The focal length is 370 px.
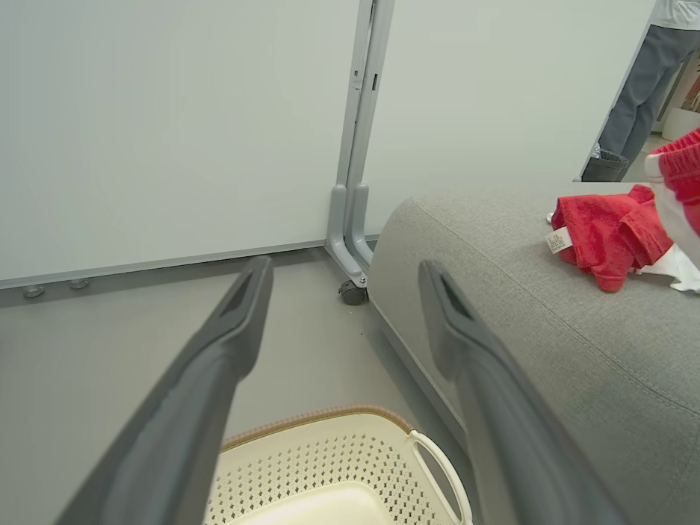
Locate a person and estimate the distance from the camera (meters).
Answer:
(647,76), 1.823 meters

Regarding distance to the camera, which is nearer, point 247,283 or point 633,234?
point 247,283

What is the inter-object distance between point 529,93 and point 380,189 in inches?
20.38

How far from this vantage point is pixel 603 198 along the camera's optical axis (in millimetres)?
434

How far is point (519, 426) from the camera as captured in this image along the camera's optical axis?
0.207 ft

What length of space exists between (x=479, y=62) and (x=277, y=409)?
92.5 centimetres

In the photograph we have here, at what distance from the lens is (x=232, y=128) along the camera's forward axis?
0.719 metres

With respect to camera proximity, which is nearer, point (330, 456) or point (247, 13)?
point (330, 456)

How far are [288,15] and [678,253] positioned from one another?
715 millimetres

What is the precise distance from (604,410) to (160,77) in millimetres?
787

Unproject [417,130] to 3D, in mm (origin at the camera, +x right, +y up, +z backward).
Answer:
(176, 339, -936)

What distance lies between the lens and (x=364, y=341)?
0.800 m

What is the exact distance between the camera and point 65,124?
58.0cm

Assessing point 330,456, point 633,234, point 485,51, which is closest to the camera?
point 633,234

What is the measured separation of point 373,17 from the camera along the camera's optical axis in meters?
0.738

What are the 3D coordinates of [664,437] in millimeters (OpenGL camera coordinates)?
(287, -160, -336)

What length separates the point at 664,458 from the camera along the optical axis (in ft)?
1.098

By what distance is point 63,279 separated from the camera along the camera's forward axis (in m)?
0.717
